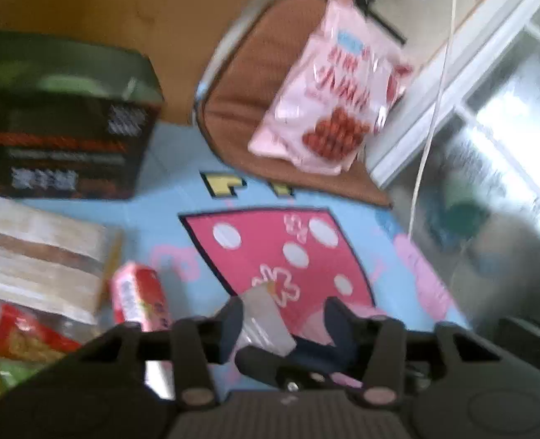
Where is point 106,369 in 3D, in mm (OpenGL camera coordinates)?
(-43, -38, -64)

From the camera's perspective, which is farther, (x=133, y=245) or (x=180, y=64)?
(x=180, y=64)

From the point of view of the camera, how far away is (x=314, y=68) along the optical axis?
329 millimetres

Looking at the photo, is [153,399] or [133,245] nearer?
[153,399]

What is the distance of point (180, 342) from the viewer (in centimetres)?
8.0

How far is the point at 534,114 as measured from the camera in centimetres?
40.8

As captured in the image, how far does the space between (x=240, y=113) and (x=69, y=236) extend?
0.32 metres

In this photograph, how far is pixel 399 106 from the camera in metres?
0.57

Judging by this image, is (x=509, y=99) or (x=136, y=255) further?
(x=509, y=99)

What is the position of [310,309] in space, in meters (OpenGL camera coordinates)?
(0.032, -0.073, -0.242)

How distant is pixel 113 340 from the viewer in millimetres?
79

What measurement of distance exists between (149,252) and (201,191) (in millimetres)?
95

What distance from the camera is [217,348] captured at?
0.09 metres

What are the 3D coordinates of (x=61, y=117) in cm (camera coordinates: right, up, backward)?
(-12.4, 6.1, -14.4)

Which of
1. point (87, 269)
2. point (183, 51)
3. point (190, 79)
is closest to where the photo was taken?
point (87, 269)

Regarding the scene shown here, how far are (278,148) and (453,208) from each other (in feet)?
1.30

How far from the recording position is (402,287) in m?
0.35

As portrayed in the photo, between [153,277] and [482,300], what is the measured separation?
0.62 metres

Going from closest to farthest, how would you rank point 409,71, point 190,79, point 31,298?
point 31,298, point 190,79, point 409,71

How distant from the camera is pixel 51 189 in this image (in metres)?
0.17

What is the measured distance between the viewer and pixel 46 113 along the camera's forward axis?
13.6 centimetres

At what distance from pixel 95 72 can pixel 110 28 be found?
141mm

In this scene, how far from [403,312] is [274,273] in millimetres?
170
